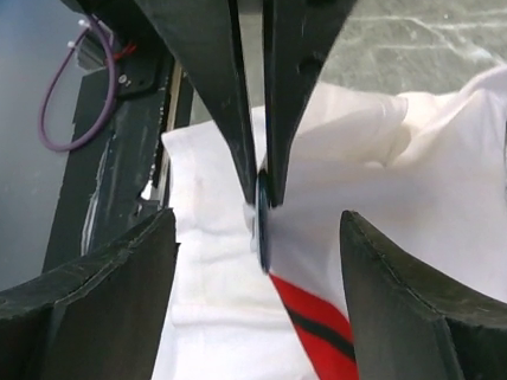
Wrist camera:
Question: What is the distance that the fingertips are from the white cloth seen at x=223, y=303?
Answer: 22.7 cm in a straight line.

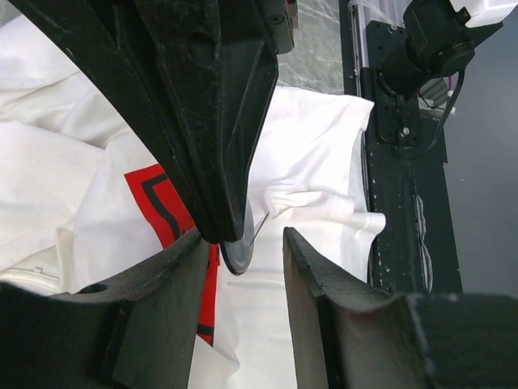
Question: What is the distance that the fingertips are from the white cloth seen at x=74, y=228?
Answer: 14.7 cm in a straight line.

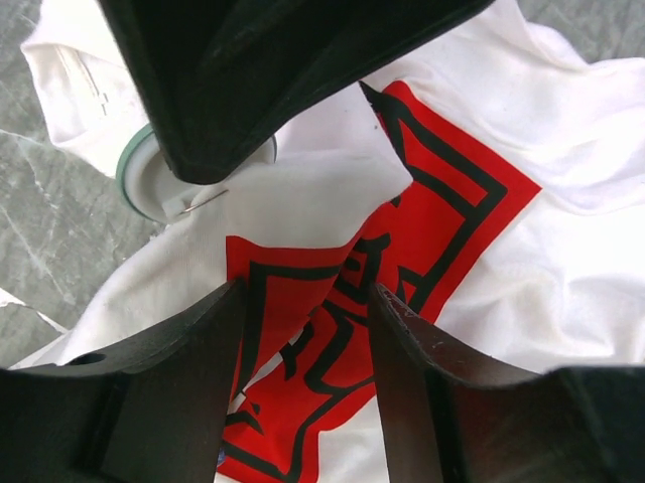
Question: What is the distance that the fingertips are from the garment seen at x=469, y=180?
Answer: 11.0 cm in a straight line.

